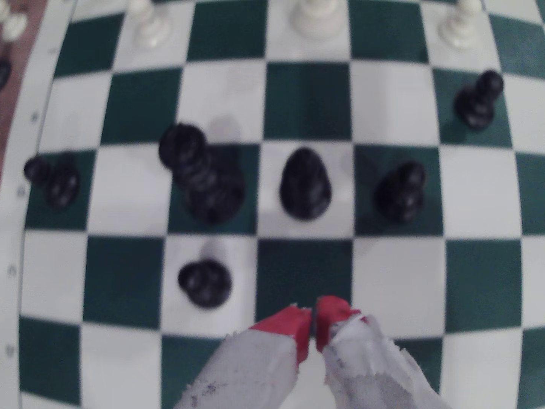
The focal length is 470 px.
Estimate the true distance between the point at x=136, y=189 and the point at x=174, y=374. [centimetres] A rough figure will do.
That's roughly 8 cm.

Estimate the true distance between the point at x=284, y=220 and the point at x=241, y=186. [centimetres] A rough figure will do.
That's roughly 2 cm.

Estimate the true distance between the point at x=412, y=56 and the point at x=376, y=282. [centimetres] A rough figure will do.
That's roughly 10 cm.

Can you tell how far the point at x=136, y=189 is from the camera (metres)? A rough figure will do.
It's about 0.19 m away.

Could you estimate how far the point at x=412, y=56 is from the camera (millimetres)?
About 192 mm.

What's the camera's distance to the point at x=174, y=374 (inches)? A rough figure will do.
7 in, roughly.

